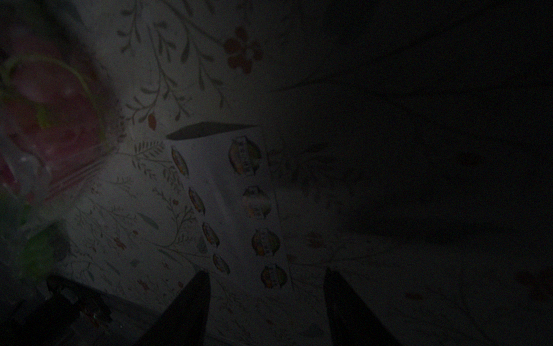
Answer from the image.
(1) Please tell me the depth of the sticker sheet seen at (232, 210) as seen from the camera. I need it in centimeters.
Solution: 13.7
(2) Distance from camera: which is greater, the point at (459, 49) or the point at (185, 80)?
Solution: point at (185, 80)
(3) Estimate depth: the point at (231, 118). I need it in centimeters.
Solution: 10.7
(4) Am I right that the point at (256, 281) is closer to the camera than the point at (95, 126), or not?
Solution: No.
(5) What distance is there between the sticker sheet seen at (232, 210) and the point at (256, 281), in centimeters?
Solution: 6.6
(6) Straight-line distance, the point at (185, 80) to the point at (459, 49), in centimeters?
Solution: 11.8
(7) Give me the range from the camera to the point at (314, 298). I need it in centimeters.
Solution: 14.4
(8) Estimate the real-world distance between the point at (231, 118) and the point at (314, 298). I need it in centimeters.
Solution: 12.8
